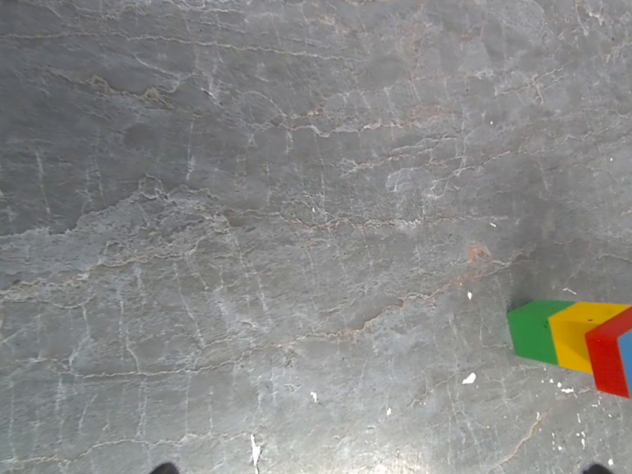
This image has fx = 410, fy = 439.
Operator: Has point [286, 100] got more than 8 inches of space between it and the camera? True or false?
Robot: True.
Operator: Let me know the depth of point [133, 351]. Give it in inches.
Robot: It's roughly 8.3 inches from the lens.
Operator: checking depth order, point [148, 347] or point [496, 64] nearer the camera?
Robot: Point [148, 347] is nearer the lens.
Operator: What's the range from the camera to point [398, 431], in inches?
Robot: Depth: 9.8 inches.
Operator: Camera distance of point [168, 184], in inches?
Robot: 8.8 inches from the camera.
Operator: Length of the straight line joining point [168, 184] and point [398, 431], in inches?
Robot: ~7.4 inches
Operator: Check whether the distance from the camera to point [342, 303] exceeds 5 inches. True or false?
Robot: True.
